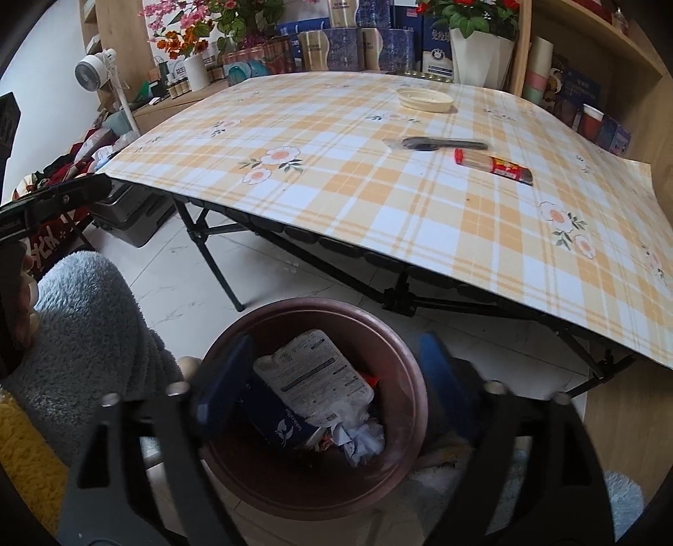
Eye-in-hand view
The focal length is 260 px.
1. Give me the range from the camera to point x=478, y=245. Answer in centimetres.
About 14.9 centimetres.
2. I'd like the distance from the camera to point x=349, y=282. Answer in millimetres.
Roughly 343 millimetres from the viewpoint.
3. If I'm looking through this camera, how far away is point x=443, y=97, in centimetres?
Around 32.3 centimetres.
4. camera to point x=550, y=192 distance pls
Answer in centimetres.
I'd say 18.6 centimetres.
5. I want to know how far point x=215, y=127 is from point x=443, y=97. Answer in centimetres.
~36.1 centimetres
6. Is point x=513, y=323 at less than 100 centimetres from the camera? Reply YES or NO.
YES
